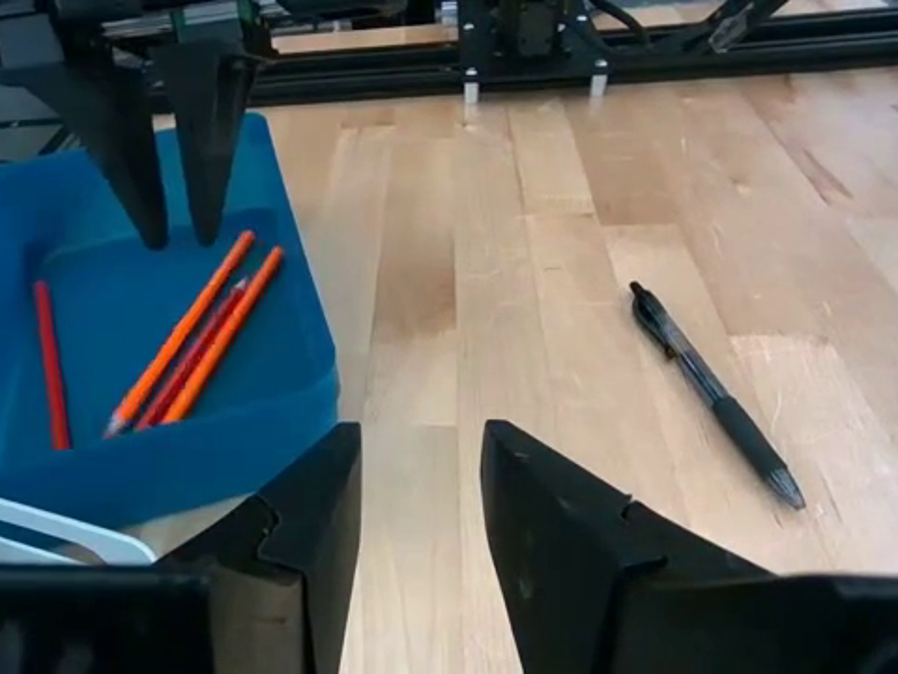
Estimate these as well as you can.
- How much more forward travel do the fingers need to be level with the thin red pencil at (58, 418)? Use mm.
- 186 mm
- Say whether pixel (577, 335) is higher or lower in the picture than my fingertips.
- Higher
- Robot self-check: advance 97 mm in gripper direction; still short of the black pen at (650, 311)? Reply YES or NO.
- YES
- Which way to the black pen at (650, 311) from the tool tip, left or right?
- Right
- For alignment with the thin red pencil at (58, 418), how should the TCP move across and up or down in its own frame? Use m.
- Left 0.174 m and down 0.089 m
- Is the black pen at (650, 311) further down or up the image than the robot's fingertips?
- Up
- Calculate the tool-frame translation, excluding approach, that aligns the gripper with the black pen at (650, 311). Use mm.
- Right 137 mm and down 38 mm
